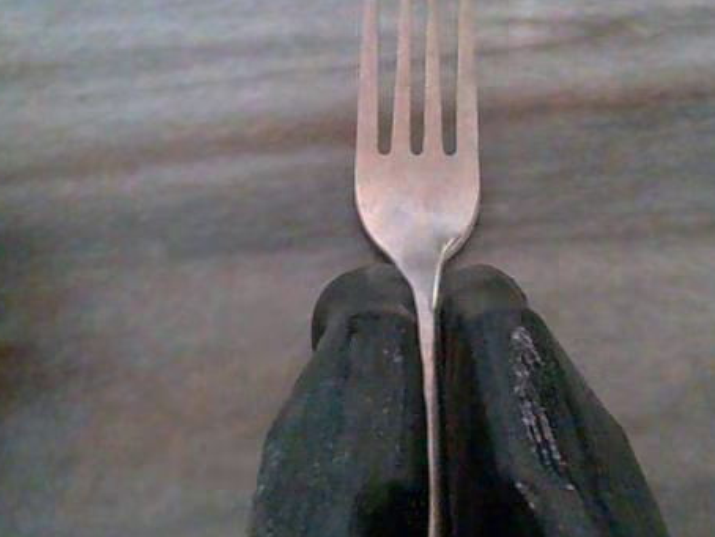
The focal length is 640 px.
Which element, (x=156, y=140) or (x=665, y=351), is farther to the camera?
(x=156, y=140)

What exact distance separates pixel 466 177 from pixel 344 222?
0.024m

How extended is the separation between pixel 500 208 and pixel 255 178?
43mm

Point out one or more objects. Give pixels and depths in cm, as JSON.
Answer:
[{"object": "fork", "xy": [416, 194], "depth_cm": 11.1}]

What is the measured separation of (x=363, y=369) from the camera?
0.236ft

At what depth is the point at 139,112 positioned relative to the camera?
12.4 cm

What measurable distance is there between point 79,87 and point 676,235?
116 millimetres

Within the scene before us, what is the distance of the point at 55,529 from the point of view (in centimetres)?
8.0

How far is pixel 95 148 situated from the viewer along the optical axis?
4.66 inches

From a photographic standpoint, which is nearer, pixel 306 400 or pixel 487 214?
pixel 306 400

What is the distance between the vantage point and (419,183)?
0.368ft

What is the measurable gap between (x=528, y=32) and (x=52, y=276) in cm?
10.7

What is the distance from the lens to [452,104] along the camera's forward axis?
124mm

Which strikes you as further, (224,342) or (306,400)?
(224,342)

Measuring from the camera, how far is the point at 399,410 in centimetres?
6.6

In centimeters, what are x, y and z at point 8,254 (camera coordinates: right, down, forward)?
(-5.7, -0.2, 10.5)

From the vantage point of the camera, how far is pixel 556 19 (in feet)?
0.462

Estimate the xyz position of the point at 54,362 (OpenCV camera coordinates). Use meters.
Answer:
(-0.044, 0.014, 0.094)
